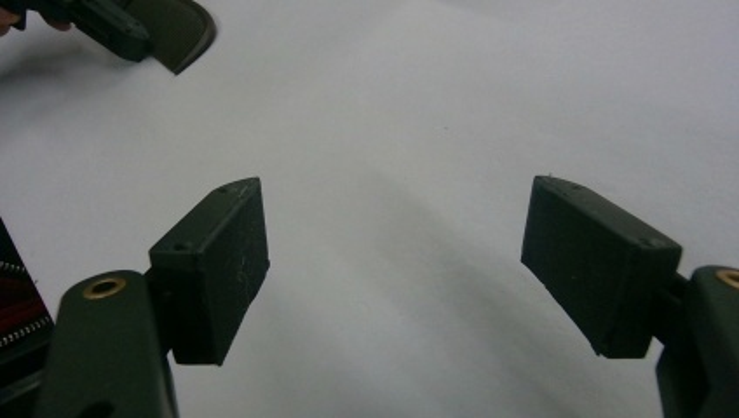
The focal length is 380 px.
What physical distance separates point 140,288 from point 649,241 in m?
0.09

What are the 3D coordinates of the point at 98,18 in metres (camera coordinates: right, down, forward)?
(-0.177, -0.124, 0.245)

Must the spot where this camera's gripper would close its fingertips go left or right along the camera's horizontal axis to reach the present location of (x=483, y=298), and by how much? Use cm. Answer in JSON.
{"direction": "right", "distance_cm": 3.2}

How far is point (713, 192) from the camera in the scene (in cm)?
13.1

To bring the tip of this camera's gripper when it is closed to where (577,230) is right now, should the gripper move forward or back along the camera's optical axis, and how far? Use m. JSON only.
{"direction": "back", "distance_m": 0.030}

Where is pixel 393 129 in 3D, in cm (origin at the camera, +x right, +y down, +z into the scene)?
(1.2, -3.8, 18.3)

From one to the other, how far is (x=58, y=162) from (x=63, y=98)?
0.07 metres

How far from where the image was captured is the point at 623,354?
7.6 centimetres

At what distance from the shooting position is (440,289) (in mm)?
141

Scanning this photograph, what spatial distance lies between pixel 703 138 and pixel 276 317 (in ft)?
0.58

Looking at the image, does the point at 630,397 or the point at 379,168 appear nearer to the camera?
the point at 630,397

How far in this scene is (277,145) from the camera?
198mm

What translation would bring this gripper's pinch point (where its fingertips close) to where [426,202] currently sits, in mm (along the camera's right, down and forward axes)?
(15, -9, 47)

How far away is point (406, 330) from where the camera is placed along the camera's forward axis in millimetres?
137

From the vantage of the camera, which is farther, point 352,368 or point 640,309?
point 352,368

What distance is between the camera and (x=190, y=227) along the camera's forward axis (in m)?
0.08

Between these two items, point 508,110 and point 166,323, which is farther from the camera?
point 508,110

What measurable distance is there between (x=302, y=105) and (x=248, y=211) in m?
0.13

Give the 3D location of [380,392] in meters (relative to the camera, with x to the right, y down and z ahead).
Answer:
(0.004, 0.063, 0.130)

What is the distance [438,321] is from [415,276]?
0.062ft

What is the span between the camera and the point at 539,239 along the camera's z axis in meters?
0.10

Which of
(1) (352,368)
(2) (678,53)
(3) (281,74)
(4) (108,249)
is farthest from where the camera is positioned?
(3) (281,74)

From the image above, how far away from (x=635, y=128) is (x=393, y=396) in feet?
0.46

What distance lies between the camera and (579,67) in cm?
17.1

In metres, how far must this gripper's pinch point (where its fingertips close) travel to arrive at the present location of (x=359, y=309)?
0.05

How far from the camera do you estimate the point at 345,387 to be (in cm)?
13.4

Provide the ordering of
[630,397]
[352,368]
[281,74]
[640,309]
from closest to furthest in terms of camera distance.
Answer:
[640,309] < [630,397] < [352,368] < [281,74]
